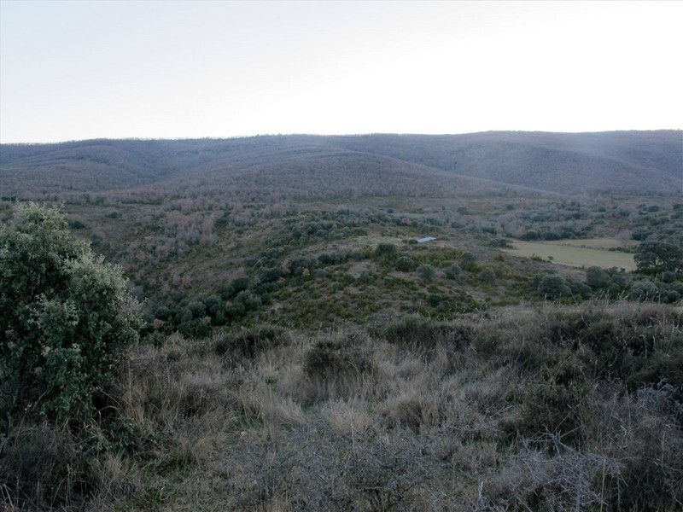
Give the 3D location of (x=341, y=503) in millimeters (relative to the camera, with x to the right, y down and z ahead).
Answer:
(-2, 1250, 2223)

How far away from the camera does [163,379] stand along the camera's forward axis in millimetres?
3959

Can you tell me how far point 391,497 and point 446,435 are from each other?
1.08 meters

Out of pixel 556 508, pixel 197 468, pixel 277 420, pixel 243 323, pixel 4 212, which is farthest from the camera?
pixel 4 212

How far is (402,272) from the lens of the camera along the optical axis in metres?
19.6

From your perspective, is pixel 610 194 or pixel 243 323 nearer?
pixel 243 323

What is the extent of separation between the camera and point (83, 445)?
113 inches

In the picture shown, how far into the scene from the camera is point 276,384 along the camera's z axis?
184 inches

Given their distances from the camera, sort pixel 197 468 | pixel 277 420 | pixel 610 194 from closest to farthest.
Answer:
pixel 197 468
pixel 277 420
pixel 610 194

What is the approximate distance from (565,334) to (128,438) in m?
4.40

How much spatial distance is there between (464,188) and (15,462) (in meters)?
61.4

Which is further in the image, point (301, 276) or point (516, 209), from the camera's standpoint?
point (516, 209)

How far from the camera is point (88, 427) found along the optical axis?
9.73ft

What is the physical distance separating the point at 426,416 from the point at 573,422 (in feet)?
3.47

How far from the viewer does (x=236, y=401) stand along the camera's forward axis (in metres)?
3.98

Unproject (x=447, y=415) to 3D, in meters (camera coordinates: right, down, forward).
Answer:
(0.85, 1.27, 3.51)

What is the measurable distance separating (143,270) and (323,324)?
50.8ft

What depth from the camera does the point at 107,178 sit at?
222 ft

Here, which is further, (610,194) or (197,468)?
(610,194)

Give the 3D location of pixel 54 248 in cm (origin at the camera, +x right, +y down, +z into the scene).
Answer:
(-208, -5, 317)

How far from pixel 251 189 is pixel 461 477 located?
5277 centimetres

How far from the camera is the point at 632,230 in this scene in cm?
2470

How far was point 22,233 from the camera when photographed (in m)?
3.07
